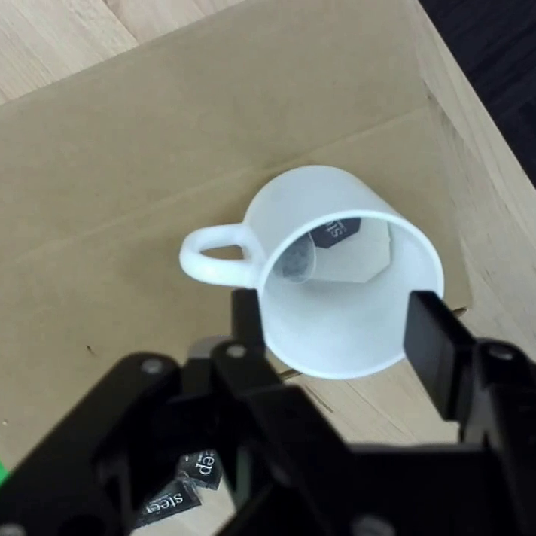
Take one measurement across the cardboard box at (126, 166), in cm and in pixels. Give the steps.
Physical span ≈ 16.2 cm
Endpoints: (92, 68), (188, 344)
Span in pixels = sqrt((188 - 92)^2 + (344 - 68)^2) = 292 px
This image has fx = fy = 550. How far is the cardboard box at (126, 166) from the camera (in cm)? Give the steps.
Depth = focal length * physical span / span in pixels = 550 * 16.2 / 292 = 30.5 cm
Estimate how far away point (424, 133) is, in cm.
29.7
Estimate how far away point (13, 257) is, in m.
0.303
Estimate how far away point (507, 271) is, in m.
0.428
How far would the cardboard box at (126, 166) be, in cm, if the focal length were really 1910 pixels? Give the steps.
Depth = focal length * physical span / span in pixels = 1910 * 16.2 / 292 = 106.0 cm
